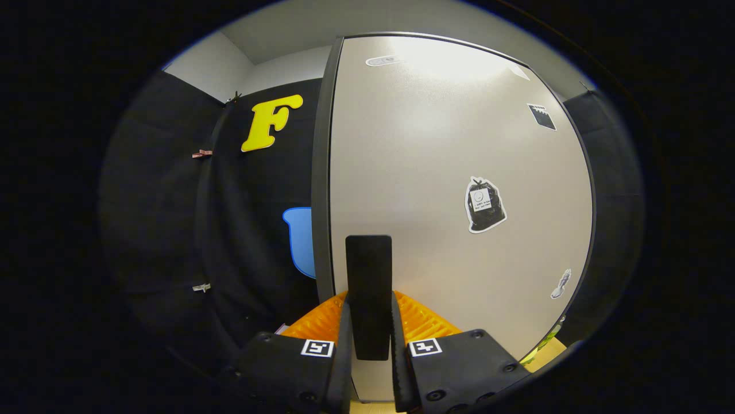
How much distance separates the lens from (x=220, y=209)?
22.49 inches

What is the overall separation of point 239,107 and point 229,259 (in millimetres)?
816

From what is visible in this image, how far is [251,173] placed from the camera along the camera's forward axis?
0.59 meters

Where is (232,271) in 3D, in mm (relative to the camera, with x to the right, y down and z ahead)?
(-558, 260, 562)

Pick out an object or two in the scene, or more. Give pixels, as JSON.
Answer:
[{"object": "stiff black handle", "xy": [368, 287]}, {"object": "cabinet door", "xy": [436, 149]}]

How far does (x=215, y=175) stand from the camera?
572 mm

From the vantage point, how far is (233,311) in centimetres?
53.5

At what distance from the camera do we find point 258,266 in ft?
1.90

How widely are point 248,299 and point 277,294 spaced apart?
0.15 metres

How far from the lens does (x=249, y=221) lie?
590 millimetres

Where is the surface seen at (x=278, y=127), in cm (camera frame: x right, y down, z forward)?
(-36.5, -38.8, 59.3)

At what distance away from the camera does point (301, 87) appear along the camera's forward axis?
0.60 metres

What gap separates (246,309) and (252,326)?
0.383 ft

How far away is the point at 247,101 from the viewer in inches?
23.44

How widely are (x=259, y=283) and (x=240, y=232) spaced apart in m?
0.23
